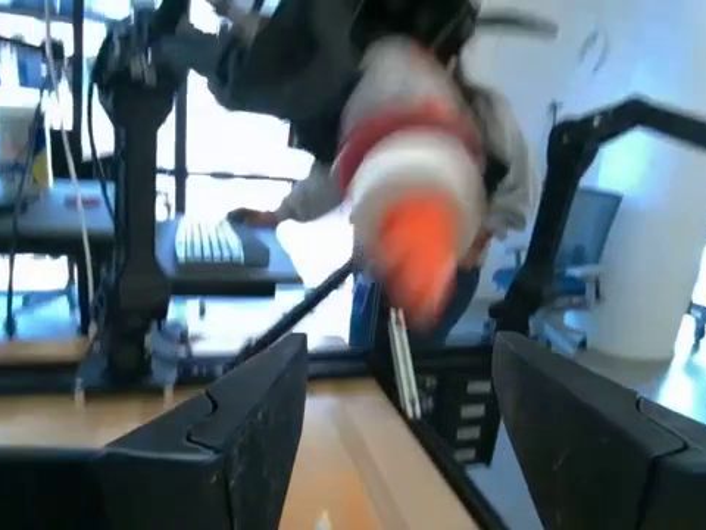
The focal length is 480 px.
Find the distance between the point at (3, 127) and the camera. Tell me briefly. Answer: Around 111 cm.
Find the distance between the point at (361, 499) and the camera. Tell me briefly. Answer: Around 49 cm.
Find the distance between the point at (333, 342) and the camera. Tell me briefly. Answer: Around 79 cm.
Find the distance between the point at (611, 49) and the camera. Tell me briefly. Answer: Around 324 cm.
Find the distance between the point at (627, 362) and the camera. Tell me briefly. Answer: Around 312 cm.
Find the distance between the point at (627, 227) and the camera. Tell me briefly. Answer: Around 310 cm.
